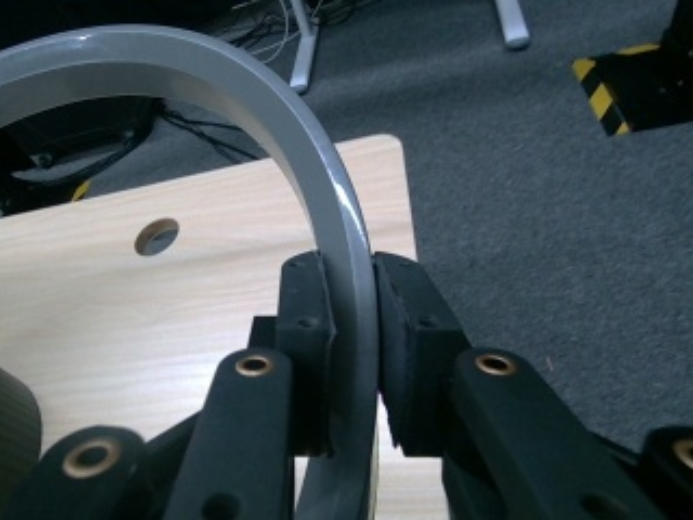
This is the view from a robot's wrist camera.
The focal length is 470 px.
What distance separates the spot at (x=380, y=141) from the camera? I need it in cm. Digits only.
46.5
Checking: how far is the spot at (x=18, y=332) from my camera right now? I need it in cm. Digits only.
42.2
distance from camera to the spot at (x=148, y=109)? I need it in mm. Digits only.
1790
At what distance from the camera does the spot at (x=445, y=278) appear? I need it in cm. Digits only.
110.8
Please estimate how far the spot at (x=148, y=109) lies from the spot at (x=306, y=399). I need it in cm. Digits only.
197.9
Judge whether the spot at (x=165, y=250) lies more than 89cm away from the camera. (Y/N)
N
